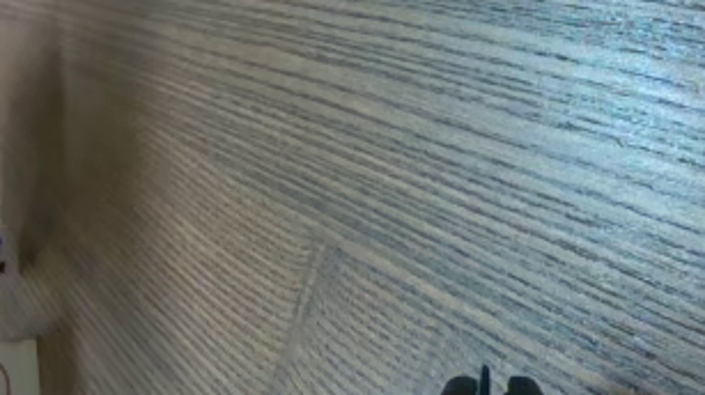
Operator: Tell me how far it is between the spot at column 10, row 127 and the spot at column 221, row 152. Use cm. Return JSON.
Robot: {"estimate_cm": 14.5}
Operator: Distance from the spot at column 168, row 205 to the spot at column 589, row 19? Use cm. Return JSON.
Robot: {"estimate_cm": 12.4}
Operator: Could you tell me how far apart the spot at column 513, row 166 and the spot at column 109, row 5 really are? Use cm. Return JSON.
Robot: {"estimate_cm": 16.8}
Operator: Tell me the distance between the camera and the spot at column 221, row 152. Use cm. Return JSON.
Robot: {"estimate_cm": 18.0}
